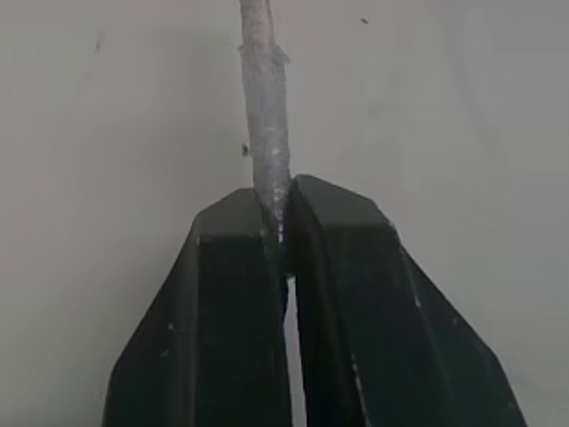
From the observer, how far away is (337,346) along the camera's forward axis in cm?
6.7

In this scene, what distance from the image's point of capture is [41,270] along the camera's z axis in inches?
4.06

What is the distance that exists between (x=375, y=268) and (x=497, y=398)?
1.6cm

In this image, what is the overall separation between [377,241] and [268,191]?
0.022 meters

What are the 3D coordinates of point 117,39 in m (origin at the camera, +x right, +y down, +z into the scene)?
(-0.029, -0.030, 0.123)

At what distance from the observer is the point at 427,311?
0.071 meters

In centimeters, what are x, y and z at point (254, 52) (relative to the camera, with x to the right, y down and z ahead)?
(-0.5, -2.5, 11.3)

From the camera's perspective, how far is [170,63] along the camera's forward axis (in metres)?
0.123

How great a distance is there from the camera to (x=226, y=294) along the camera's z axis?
70 mm

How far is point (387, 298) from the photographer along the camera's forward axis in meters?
0.071

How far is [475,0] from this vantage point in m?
0.143

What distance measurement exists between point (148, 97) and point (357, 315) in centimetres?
6.5

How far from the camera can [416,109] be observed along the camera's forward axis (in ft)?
0.422

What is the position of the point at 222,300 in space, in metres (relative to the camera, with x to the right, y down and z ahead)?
(-0.006, 0.008, 0.069)

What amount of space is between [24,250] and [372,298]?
2.27 inches

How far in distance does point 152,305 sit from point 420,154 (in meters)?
0.065

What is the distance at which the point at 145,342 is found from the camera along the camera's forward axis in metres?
0.070
